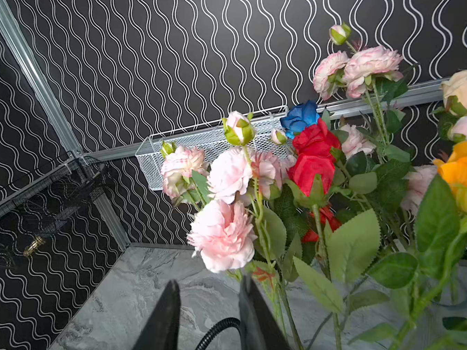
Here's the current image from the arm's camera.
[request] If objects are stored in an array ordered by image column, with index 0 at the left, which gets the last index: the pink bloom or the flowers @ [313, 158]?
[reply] The flowers.
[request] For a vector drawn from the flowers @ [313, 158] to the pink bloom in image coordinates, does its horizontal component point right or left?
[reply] Left.
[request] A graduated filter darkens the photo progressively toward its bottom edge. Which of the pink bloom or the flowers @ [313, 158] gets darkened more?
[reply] The pink bloom.
